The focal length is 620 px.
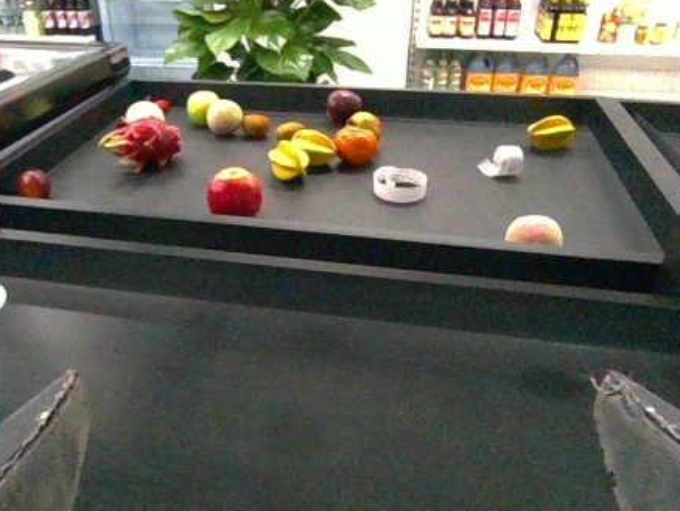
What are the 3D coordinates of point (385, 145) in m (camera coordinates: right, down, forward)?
(0.096, -0.239, 1.362)

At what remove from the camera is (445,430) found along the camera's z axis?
66.6 cm

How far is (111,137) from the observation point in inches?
46.99

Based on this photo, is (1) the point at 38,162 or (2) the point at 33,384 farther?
(1) the point at 38,162

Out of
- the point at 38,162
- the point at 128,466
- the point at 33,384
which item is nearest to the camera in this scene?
the point at 128,466

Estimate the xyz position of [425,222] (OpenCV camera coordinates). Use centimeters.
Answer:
(14.3, -5.7, 107.2)

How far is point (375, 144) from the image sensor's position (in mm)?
1273

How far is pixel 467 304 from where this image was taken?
0.792m

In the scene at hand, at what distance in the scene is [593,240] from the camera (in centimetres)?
103.0

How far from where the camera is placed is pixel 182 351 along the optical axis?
2.461 ft

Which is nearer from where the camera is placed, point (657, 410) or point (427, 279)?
point (657, 410)

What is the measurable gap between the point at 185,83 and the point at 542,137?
866 mm

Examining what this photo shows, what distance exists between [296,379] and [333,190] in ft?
1.722

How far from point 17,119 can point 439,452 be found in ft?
3.339

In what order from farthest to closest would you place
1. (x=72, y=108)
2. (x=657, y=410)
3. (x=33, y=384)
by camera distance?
(x=72, y=108), (x=33, y=384), (x=657, y=410)

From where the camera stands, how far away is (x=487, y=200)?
114.6cm

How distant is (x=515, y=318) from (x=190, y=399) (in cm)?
40.7

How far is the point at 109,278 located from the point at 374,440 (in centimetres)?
43.9

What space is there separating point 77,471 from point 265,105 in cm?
153.4

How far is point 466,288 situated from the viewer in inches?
30.85

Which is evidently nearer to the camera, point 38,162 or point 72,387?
point 72,387

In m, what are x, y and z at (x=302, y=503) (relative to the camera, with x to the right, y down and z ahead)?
(-0.036, 0.234, 0.585)

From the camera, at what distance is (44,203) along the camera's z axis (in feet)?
3.107
